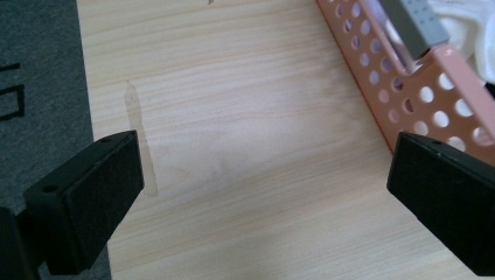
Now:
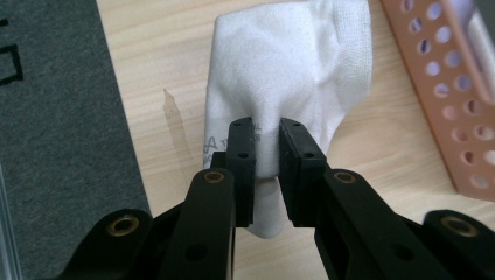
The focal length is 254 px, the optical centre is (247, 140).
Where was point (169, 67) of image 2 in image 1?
[134, 62]
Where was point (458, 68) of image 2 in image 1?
[380, 51]
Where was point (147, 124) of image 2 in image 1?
[108, 109]
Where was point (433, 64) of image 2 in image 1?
[364, 55]
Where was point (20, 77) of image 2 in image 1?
[21, 114]
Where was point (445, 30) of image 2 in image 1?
[366, 24]
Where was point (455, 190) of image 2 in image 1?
hidden
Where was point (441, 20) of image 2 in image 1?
[362, 15]
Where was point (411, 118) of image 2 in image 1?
[356, 108]
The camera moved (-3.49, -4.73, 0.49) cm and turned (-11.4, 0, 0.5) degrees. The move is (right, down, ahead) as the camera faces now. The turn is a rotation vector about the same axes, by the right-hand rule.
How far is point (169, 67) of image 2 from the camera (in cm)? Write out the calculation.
Match in image 1: (134, 62)
Lens distortion: small
Corrected for the turn = (134, 62) rotated by (11.4, 0, -0.5) degrees = (123, 3)
Shift in y = 3 - 67 = -64 px
Pixels from centre = 3 - 140 = -137 px
Depth = (focal length · move down - pixels from centre · move ahead) / shift = (254 · (-4.73) - (-137) · 0.49) / (-64) = (-1201.42 - (-67.13)) / (-64) = -1134.29 / (-64) = 17.7 cm
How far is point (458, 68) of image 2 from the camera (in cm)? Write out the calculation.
Match in image 1: (380, 51)
Lens distortion: small
Corrected for the turn = (380, 51) rotated by (11.4, 0, -0.5) degrees = (392, -12)
Shift in y = -12 - 68 = -80 px
Pixels from centre = -12 - 140 = -152 px
Depth = (focal length · move down - pixels from centre · move ahead) / shift = (254 · (-4.73) - (-152) · 0.49) / (-80) = (-1201.42 - (-74.48)) / (-80) = -1126.94 / (-80) = 14.1 cm
